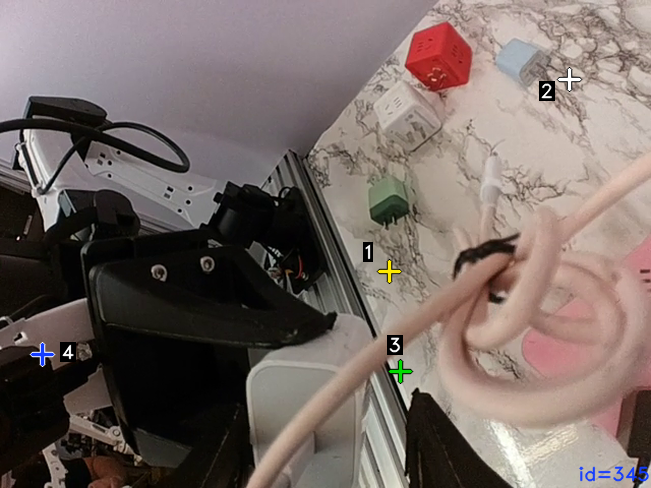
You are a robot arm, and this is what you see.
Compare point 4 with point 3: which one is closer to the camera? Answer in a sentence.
Of point 4 and point 3, the camera is closer to point 4.

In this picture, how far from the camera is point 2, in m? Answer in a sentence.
Point 2 lies at roughly 0.263 m from the camera.

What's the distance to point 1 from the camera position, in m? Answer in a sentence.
In camera coordinates, point 1 has a depth of 0.386 m.

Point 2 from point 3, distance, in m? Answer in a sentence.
The distance separating point 2 and point 3 is roughly 0.343 m.

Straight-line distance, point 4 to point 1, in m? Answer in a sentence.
In the real scene, point 4 and point 1 are separated by 0.342 m, point to point.

